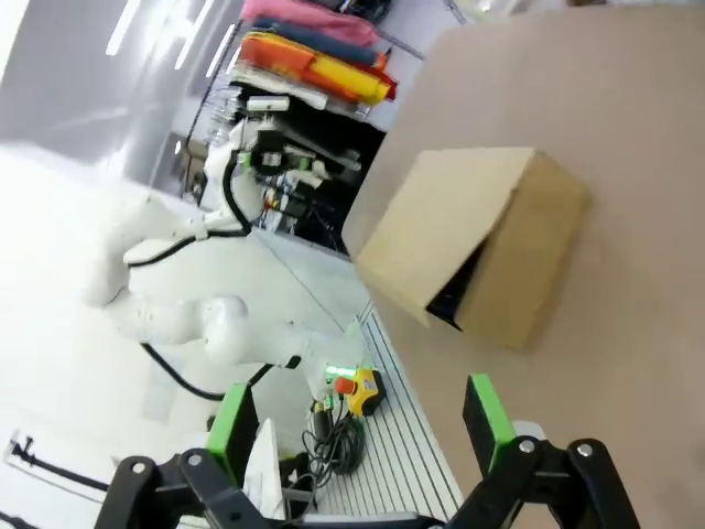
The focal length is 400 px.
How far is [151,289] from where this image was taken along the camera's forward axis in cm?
175.3

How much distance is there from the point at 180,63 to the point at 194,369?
4.039m

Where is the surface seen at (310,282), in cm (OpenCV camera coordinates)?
(-21.5, 4.5, 200.3)

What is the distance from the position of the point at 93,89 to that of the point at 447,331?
10.633 ft

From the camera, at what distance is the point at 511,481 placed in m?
0.083

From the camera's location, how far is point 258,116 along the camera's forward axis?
0.735m

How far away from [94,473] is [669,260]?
2.960 m

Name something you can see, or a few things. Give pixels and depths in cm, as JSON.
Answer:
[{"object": "box", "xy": [473, 243], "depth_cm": 35.6}]

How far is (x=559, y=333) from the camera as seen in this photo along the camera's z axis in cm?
34.1

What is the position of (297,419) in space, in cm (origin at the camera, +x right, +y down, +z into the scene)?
(-33.9, 89.9, 235.0)

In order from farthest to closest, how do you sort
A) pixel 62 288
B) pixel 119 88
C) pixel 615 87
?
pixel 119 88 > pixel 62 288 > pixel 615 87

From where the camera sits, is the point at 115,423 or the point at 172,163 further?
the point at 172,163

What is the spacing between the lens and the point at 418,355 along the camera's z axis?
1.796 feet

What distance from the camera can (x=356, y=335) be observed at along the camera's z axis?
1.032 metres

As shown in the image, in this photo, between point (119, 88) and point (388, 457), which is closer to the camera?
point (388, 457)

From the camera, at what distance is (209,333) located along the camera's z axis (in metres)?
0.867

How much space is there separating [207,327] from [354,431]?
415 millimetres

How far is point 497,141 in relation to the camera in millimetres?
523
